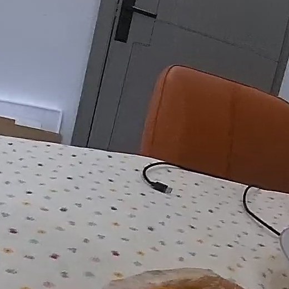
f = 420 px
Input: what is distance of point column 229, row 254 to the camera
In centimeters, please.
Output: 39.6 cm from the camera.
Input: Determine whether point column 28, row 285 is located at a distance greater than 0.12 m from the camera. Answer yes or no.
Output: yes
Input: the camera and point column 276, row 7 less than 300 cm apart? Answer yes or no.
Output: yes
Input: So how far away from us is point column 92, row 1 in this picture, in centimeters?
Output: The camera is 167.2 cm from point column 92, row 1.
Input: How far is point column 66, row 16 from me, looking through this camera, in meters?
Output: About 1.667 m from the camera.
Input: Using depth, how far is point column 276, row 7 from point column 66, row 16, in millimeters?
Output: The distance is about 950 mm.
